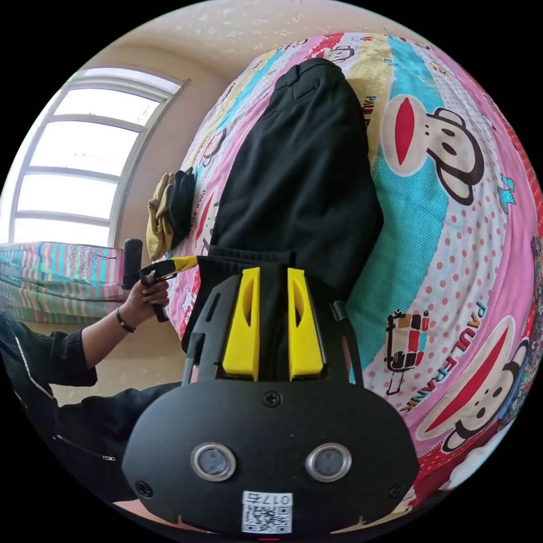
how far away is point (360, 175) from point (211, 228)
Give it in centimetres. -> 36.0
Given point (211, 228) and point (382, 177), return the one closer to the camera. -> point (382, 177)
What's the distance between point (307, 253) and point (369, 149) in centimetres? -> 17.4
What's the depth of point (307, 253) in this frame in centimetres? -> 17.7
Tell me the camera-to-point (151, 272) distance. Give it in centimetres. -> 29.2
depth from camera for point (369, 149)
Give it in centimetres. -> 14.4
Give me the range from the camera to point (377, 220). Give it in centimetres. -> 13.8
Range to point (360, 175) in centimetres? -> 14.2
